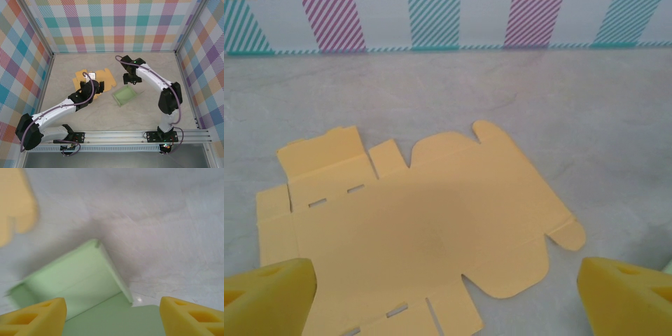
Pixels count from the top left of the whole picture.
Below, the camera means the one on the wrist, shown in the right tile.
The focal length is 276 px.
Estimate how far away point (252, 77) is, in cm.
44.9
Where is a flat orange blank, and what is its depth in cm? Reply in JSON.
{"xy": [427, 224], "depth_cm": 30.1}
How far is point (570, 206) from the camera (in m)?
0.314
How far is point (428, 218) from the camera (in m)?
0.304
